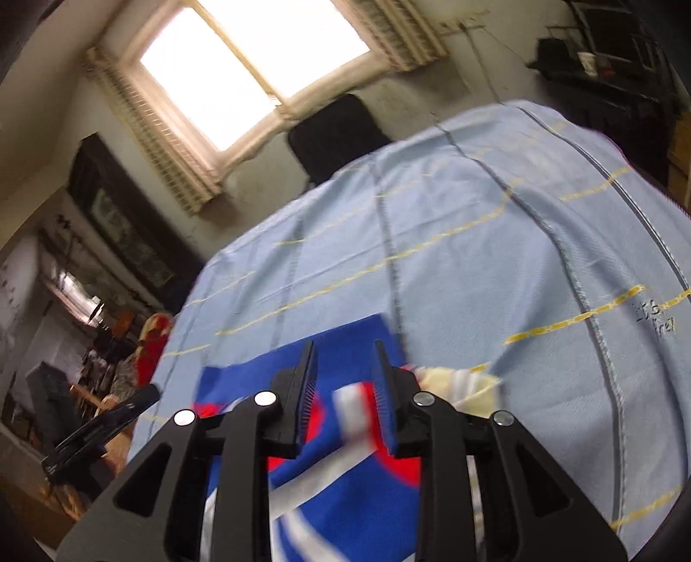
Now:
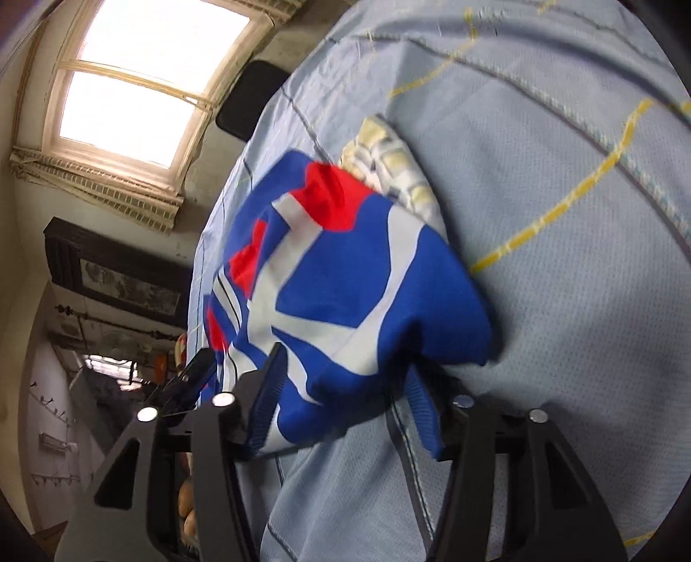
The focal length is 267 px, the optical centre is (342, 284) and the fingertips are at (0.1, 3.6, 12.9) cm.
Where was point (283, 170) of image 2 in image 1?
[359, 334]
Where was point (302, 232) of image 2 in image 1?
[350, 450]
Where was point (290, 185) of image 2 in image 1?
[361, 368]
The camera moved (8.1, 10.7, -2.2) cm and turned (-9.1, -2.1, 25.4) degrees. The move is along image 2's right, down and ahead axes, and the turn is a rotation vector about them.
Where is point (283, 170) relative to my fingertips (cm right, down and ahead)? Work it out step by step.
In image 1: (359, 334)
Lens distortion: too large to triangulate
Depth ≈ 22.0 cm
Right of the camera ≈ -5.2 cm
Down from the camera ≈ -10.3 cm
From the fingertips = (right, down, depth) − fingertips = (-5.2, -10.3, 22.0) − (0.1, 3.6, 12.9) = (-5.3, -13.9, 9.1) cm
If I closed now, would that point be between the fingertips? no
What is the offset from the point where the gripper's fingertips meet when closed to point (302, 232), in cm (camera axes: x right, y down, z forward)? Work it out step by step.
In image 1: (350, 450)
Lens distortion: too large to triangulate
Depth ≈ 17.2 cm
Right of the camera = (x − centre x) × depth ÷ focal length = (302 − 342) × 17.2 ÷ 267 = -2.6 cm
Down from the camera = (y − centre y) × depth ÷ focal length = (232 − 284) × 17.2 ÷ 267 = -3.3 cm
From the fingertips = (right, down, depth) − fingertips = (-2.6, -3.3, 17.2) − (0.1, 3.6, 12.9) = (-2.7, -6.9, 4.3) cm
If I closed now, would that point be between the fingertips? no
